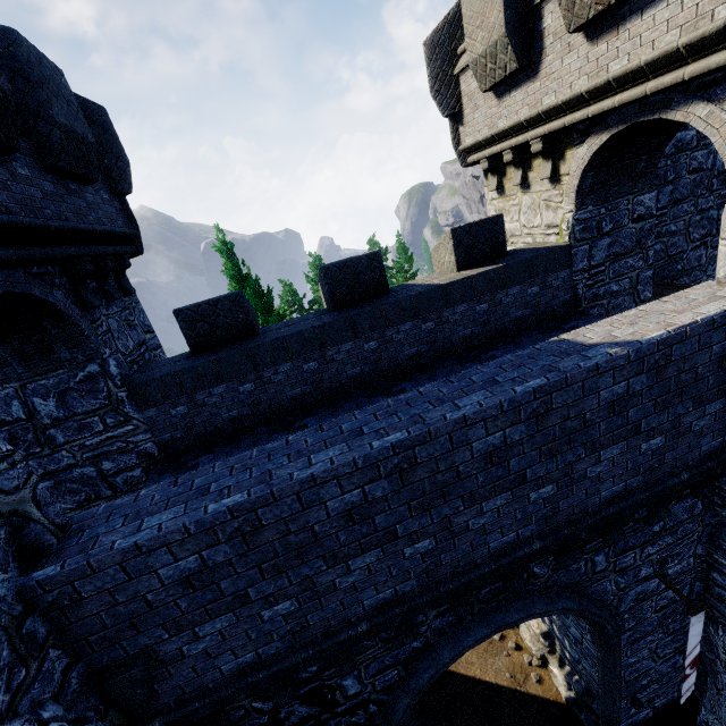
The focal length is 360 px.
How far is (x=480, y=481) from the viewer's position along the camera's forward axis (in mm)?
4656

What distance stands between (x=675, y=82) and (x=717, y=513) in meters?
7.62

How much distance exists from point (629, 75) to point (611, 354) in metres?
4.55

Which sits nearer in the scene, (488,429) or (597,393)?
(488,429)

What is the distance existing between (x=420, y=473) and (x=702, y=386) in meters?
4.40

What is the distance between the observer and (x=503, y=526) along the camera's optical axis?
502 centimetres

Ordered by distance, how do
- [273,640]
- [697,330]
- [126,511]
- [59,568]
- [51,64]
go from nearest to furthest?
1. [59,568]
2. [126,511]
3. [273,640]
4. [697,330]
5. [51,64]

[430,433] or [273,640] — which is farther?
[273,640]

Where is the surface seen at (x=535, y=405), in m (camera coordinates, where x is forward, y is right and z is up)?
(4.52, 2.15, -0.53)

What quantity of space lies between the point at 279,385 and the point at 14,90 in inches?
236

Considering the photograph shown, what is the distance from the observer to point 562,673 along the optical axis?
33.6 feet

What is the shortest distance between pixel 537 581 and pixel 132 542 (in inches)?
251

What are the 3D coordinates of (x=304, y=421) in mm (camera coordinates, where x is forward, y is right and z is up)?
(7270, -1170, -1170)

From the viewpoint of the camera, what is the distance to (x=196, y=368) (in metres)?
6.84

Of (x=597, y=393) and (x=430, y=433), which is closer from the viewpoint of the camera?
(x=430, y=433)

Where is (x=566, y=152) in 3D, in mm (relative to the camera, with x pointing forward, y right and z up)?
(7645, 4288, 4431)

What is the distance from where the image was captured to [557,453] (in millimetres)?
4867

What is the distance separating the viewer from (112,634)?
393 centimetres

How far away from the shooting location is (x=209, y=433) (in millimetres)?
7285

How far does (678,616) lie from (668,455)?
5.56 meters

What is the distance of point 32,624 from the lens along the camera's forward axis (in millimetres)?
3535

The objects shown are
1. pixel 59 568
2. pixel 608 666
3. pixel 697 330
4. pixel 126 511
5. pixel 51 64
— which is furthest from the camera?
pixel 608 666

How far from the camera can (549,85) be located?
6.97 meters
